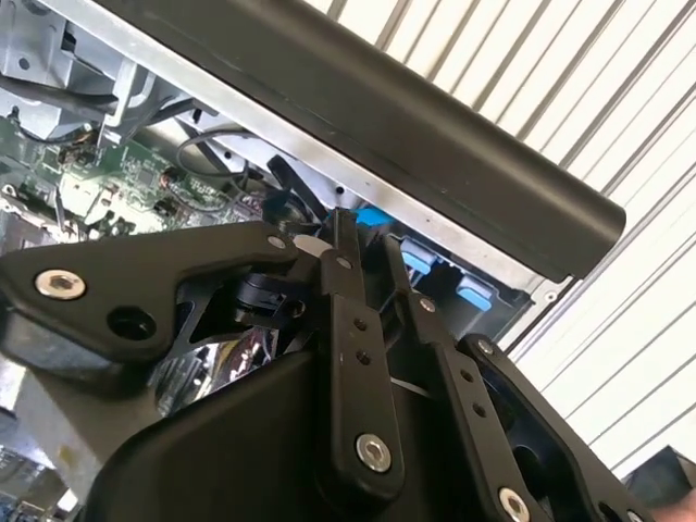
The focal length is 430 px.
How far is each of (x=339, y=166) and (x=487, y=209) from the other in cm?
5.9

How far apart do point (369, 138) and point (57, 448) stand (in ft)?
0.433

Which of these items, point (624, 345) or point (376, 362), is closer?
point (376, 362)

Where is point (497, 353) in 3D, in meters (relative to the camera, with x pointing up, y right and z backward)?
(-0.026, 0.042, -0.119)

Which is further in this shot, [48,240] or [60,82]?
[48,240]

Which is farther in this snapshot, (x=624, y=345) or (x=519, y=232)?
(x=624, y=345)

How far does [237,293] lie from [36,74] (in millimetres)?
223

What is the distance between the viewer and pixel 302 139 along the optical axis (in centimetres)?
16.5

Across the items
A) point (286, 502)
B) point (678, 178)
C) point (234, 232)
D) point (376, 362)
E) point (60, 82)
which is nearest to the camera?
point (286, 502)

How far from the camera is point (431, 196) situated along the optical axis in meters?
0.166

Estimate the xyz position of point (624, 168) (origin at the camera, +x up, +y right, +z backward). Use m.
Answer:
(0.065, 0.200, -0.306)

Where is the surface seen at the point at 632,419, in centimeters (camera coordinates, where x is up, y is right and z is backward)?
(-14.9, 26.5, -39.5)

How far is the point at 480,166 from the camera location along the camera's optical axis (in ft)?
0.527

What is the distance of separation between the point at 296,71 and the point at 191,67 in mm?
40

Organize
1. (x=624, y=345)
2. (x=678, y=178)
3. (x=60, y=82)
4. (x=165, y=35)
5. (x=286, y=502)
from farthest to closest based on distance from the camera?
1. (x=624, y=345)
2. (x=678, y=178)
3. (x=60, y=82)
4. (x=165, y=35)
5. (x=286, y=502)

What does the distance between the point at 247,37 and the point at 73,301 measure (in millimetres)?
121

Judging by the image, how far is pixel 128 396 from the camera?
0.069m

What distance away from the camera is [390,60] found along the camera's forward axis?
157 mm

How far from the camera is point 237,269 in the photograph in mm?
98

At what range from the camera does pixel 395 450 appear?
6.8 cm

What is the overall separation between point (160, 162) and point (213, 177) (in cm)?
4.2

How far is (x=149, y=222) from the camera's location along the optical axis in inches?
14.02

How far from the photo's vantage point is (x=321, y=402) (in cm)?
7.6
